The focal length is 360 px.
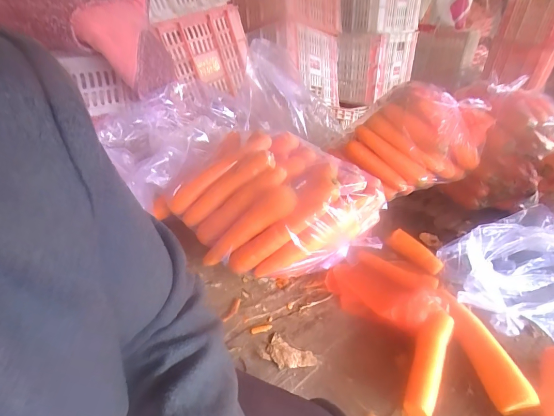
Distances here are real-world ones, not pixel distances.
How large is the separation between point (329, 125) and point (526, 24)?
1.836 m

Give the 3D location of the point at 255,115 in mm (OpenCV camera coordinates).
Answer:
(-61, -258, 989)

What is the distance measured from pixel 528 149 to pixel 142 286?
2.905 ft

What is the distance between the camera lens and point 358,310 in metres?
0.626

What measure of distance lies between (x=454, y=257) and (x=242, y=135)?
0.509 m

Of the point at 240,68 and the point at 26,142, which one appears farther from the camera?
the point at 240,68

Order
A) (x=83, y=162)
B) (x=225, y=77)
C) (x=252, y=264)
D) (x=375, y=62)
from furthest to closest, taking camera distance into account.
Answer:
(x=375, y=62), (x=225, y=77), (x=252, y=264), (x=83, y=162)

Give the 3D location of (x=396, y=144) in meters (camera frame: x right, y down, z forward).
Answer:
(0.272, -0.144, 0.811)

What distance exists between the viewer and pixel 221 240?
641mm

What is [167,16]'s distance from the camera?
913mm

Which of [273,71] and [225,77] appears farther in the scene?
[225,77]

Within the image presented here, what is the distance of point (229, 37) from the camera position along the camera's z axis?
1.042m

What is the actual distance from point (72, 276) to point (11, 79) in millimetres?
95

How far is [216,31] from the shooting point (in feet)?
3.371

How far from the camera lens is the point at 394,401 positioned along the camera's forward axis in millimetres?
500

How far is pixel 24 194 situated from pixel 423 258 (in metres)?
0.724

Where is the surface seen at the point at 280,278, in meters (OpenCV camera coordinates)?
(0.006, 0.136, 0.684)

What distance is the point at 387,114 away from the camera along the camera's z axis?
2.675ft

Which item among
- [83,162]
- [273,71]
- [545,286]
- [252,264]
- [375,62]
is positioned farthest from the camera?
[375,62]

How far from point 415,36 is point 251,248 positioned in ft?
4.888

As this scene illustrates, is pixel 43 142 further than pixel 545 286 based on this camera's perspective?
No

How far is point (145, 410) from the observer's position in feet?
0.864

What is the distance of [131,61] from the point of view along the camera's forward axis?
670 mm
